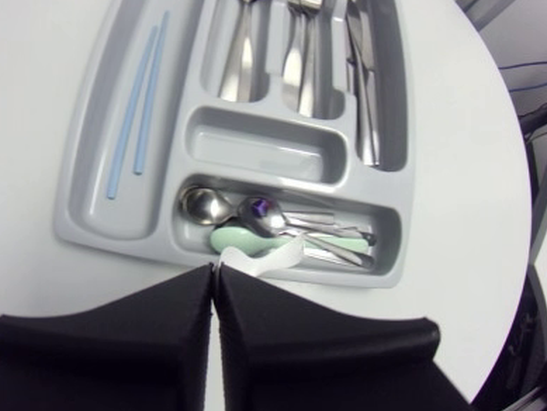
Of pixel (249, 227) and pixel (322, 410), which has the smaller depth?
pixel (322, 410)
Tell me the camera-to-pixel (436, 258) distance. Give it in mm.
309
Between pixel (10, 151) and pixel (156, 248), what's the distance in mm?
180
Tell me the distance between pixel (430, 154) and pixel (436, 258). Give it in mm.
112
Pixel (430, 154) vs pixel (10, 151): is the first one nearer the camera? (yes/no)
no
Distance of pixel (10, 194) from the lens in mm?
218
